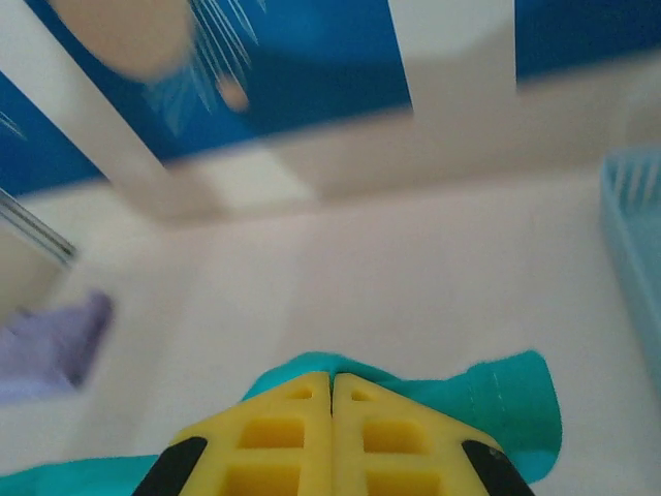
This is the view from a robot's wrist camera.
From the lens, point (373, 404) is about 75 millimetres away.
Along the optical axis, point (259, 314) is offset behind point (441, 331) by 110 millimetres.
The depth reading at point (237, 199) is 708 millimetres.
